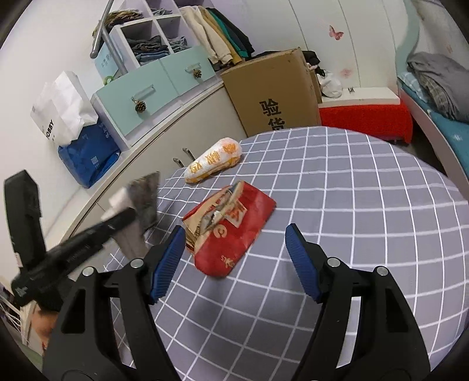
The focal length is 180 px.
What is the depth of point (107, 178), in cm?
48.6
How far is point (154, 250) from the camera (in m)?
0.083
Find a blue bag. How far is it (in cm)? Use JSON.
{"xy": [88, 155], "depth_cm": 51.9}
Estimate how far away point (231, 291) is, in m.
0.165
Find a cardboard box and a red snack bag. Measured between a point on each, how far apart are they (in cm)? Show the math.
Cardboard box: pixel (272, 90), depth ≈ 84.8 cm
Red snack bag: pixel (234, 229), depth ≈ 19.8 cm
Gap across the image ≈ 56.0 cm
Depth gap = 84.8 - 19.8 = 65.0 cm
Straight-line distance = sqrt(gap across the image^2 + depth gap^2) = sqrt(56.0^2 + 65.0^2) = 85.8 cm
